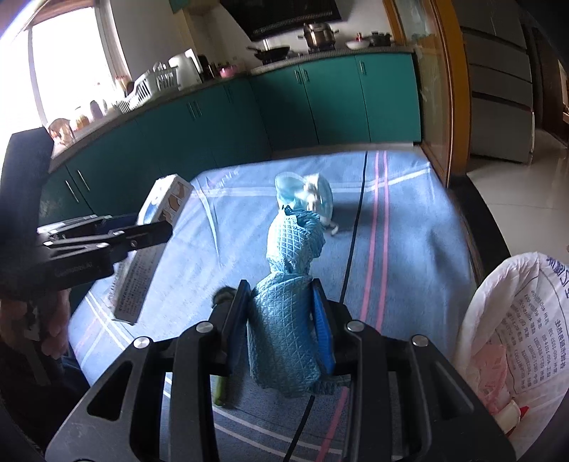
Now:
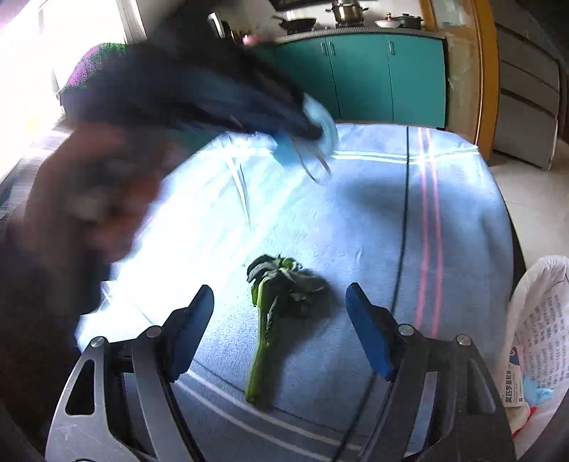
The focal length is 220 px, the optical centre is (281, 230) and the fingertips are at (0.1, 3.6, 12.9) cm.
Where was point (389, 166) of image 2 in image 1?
[344, 194]
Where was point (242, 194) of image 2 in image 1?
[214, 233]
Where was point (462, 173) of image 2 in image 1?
[414, 193]
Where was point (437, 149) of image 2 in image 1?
[391, 172]
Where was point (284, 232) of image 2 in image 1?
[246, 266]
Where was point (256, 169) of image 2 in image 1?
[227, 209]
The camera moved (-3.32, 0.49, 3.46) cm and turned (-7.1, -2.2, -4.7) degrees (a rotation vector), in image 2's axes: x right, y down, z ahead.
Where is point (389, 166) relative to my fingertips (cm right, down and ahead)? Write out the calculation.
In image 1: (344, 194)
Lens distortion: too large to triangulate
Estimated depth ≈ 24.2 cm
Right of the camera ≈ 13.4 cm
Down from the camera ≈ -8.1 cm
Offset = (right, down, depth) - fingertips = (13.4, -8.1, 24.2) - (0.1, 3.6, 12.9) = (13.3, -11.7, 11.3) cm
Between the fingers? no
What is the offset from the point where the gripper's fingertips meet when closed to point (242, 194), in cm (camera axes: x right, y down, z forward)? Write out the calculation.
In image 1: (214, 233)
Lens distortion: too large to triangulate
Estimated depth ≈ 27.3 cm
Right of the camera ≈ -5.1 cm
Down from the camera ≈ -4.6 cm
Offset = (right, down, depth) - fingertips = (-5.1, -4.6, 27.3) - (0.1, 3.6, 12.9) = (-5.2, -8.2, 14.4) cm
Between the fingers? no
